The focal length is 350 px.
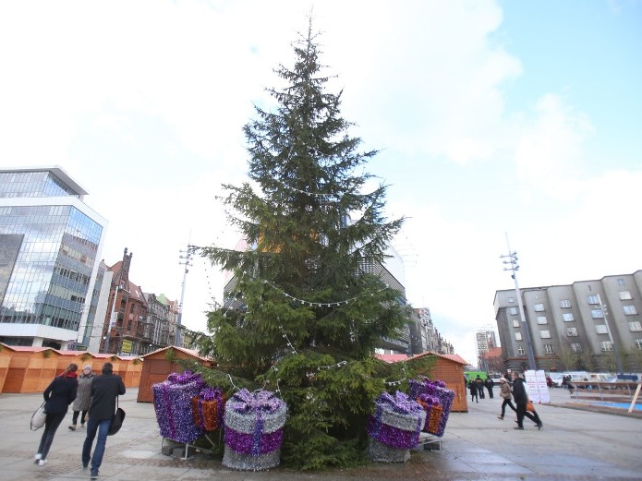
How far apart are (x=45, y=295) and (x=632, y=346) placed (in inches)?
2734

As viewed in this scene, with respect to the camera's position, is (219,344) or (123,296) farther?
(123,296)

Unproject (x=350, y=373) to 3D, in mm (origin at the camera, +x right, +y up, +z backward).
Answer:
(525, -2449, -6453)

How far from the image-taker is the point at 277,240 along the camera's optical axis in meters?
8.53

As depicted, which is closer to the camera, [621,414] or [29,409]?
[29,409]

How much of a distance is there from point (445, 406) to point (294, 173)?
739cm

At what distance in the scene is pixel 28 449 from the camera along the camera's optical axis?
7.25 m

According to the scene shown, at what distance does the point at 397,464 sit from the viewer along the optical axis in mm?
7280

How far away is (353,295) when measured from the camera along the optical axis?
8373 mm

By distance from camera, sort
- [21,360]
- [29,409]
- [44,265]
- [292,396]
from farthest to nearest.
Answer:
1. [44,265]
2. [21,360]
3. [29,409]
4. [292,396]

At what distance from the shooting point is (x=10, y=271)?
55.1m

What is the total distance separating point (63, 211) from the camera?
58.6 meters

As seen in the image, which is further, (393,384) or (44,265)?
(44,265)

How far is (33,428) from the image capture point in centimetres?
565

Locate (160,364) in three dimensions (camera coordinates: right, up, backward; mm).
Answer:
(-8895, -6796, -18648)

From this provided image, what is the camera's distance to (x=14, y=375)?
19832 millimetres

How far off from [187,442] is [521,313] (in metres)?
31.5

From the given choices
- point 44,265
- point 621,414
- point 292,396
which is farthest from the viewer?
point 44,265

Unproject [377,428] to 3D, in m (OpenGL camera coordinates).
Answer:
(1.16, -3.94, -7.37)

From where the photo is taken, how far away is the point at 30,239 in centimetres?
5721

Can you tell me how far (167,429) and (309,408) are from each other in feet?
10.7

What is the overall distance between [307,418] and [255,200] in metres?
4.87

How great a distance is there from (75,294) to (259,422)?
226ft
